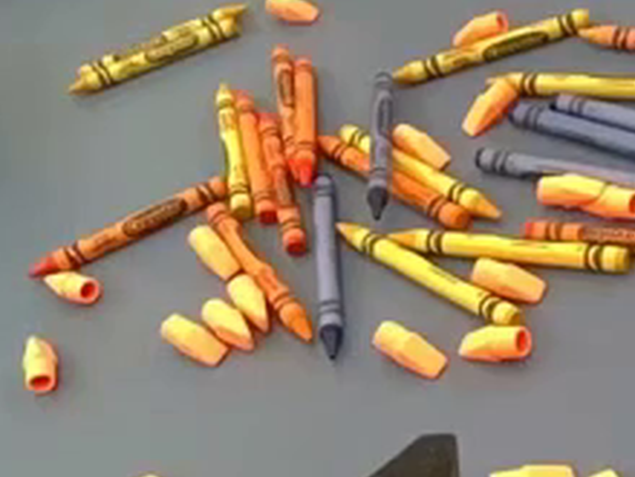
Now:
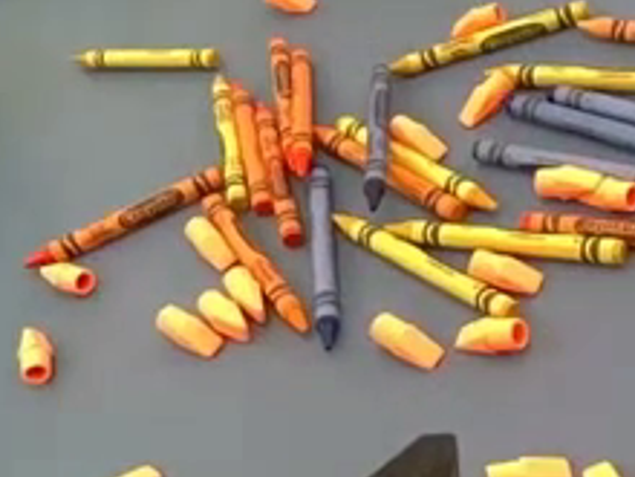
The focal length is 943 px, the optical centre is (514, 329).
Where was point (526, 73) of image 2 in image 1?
[529, 82]
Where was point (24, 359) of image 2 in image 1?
[29, 369]
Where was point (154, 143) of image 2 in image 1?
[157, 152]
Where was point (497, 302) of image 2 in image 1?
[501, 310]
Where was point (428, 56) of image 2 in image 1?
[431, 64]
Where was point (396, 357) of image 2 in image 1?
[400, 365]
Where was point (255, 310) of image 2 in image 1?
[259, 319]
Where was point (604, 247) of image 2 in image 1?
[607, 255]
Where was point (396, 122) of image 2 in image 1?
[399, 131]
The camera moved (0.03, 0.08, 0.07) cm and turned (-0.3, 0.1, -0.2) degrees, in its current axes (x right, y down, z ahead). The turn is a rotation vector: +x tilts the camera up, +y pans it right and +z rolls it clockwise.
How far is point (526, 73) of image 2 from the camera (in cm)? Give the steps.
In image 1: (529, 82)
Lens distortion: small
Without the rotation = (529, 82) rotated by (0.3, -0.1, 0.2) degrees = (528, 77)
Disparity in y = 77 - 73 = 4 px, too small to triangulate
Estimated depth ≈ 37.9 cm
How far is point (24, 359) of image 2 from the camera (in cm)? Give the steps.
In image 1: (29, 369)
Lens distortion: small
Without the rotation = (29, 369) rotated by (0.3, -0.1, 0.2) degrees = (27, 362)
Disparity in x = 27 - 24 = 3 px, too small to triangulate
Estimated depth ≈ 35.1 cm
